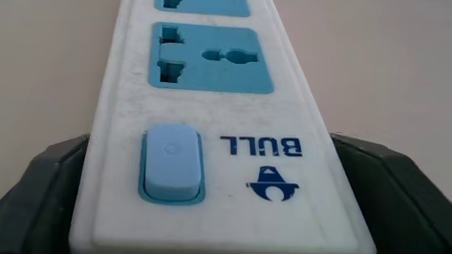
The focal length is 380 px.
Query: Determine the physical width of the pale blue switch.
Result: about 12 mm
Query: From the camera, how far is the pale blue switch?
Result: about 71 mm
